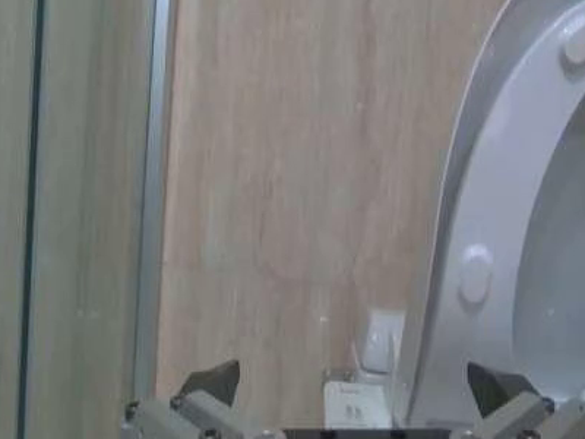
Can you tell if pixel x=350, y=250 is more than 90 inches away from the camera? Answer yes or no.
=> no
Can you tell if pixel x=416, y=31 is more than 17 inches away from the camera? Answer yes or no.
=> yes
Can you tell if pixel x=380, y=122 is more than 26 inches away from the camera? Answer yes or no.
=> yes
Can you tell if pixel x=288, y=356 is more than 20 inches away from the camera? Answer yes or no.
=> yes
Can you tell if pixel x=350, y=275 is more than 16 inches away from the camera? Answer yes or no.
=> yes
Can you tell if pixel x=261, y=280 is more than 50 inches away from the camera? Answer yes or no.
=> no
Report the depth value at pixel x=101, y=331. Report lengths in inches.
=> 30.3 inches
